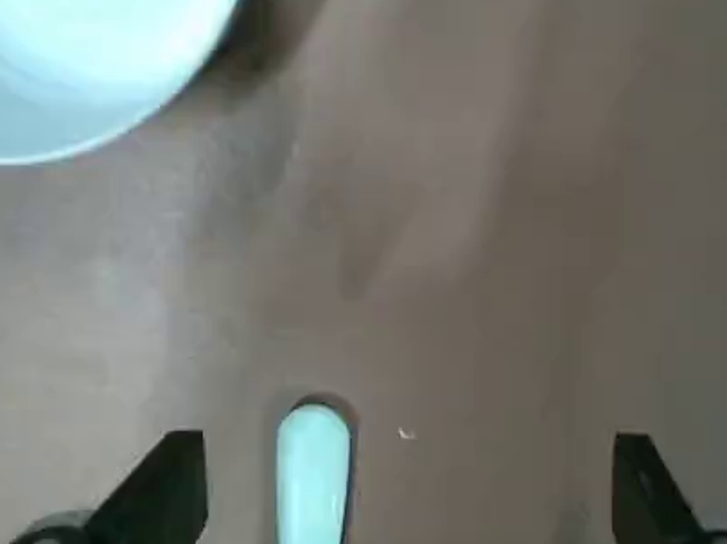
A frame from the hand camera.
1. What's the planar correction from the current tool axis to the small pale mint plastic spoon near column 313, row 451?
left: 36 mm and down: 32 mm
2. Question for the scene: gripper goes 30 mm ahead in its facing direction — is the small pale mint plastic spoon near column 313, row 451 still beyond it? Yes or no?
yes
